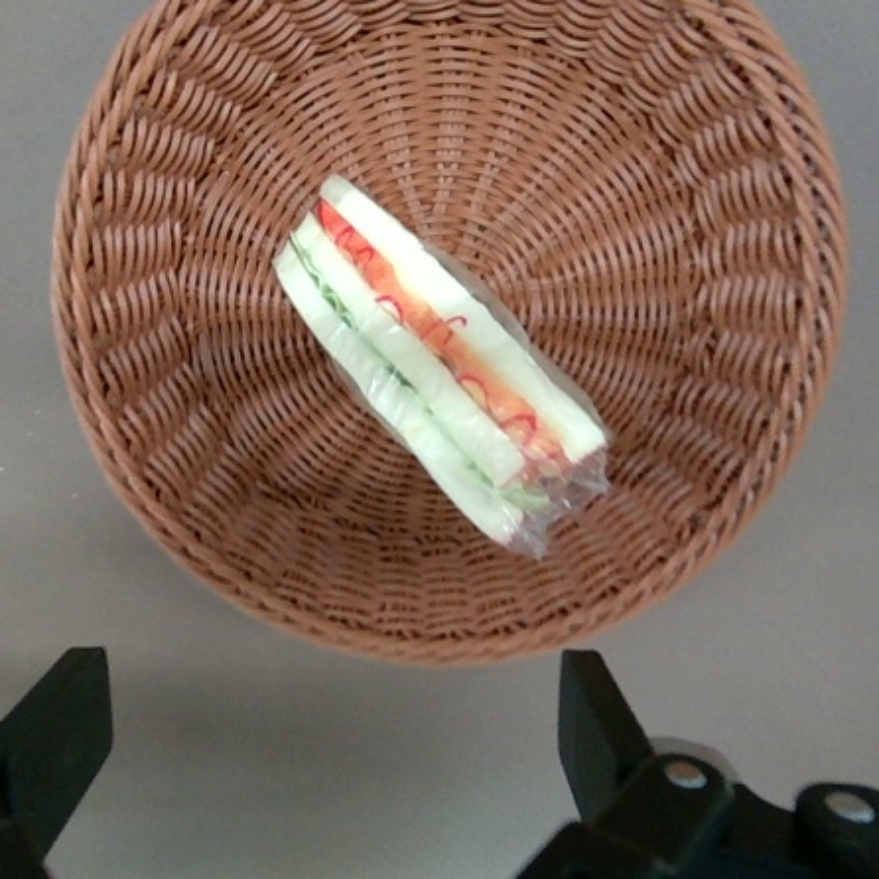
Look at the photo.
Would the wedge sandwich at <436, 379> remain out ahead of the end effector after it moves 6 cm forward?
Yes
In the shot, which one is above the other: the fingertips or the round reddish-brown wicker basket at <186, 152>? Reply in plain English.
The round reddish-brown wicker basket at <186, 152> appears above the fingertips in the shot.
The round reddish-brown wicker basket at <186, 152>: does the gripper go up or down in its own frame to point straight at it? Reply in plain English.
In gripper coordinates, pointing straight at the round reddish-brown wicker basket at <186, 152> requires the gripper to move up.
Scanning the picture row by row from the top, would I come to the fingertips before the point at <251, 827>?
Yes.
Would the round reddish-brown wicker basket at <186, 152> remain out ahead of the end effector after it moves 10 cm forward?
Yes
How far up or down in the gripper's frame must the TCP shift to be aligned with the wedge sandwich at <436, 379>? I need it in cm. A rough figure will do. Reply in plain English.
In the gripper's frame, the vertical correction needed to align with the wedge sandwich at <436, 379> is 5 cm up.
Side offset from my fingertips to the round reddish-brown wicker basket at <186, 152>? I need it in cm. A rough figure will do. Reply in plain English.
The lateral shift required before the jaws line up with the round reddish-brown wicker basket at <186, 152> is 7 cm to the left.
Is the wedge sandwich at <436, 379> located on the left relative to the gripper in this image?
No
